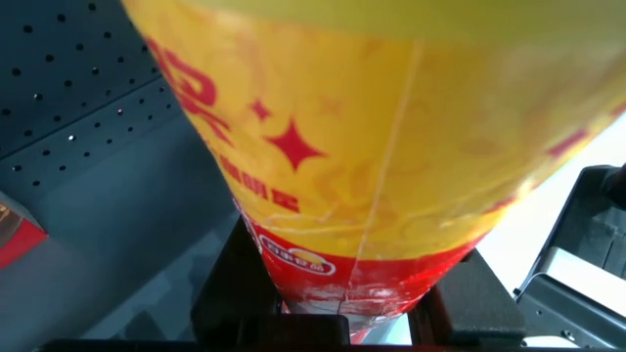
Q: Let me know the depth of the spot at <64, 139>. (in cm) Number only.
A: 29.7
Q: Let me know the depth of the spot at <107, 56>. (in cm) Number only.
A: 28.9
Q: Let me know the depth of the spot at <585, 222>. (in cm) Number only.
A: 42.9
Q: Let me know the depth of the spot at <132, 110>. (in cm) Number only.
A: 33.5
